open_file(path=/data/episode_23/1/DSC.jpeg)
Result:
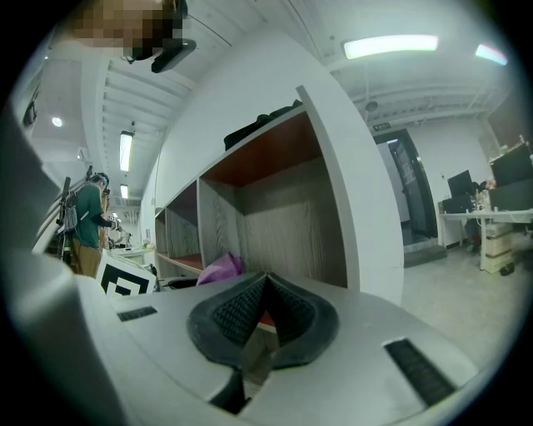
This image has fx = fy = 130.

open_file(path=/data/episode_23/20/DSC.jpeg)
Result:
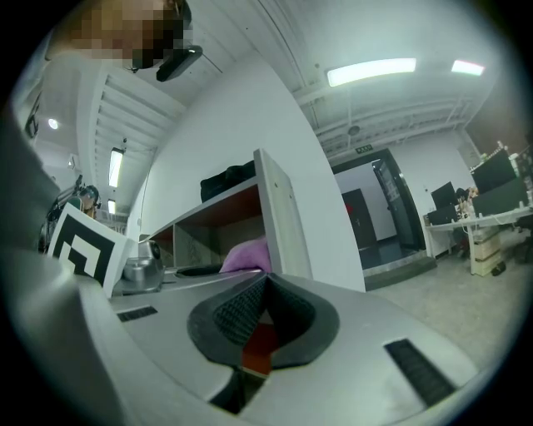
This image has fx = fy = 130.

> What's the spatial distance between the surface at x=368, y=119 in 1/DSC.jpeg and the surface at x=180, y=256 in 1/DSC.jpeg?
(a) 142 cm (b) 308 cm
b
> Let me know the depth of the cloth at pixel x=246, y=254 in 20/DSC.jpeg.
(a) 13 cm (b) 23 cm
a
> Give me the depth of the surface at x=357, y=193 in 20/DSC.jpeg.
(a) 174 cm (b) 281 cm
b
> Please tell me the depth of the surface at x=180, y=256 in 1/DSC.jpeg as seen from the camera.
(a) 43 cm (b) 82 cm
a
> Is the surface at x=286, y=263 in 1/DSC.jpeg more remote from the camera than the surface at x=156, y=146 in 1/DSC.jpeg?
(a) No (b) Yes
a
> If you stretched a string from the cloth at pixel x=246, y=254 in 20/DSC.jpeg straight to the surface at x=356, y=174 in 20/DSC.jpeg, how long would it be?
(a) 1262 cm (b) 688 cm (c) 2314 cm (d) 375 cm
d
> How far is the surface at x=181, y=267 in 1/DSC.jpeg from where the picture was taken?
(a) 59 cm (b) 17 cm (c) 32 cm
c
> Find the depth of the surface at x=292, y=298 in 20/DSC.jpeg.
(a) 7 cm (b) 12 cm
a
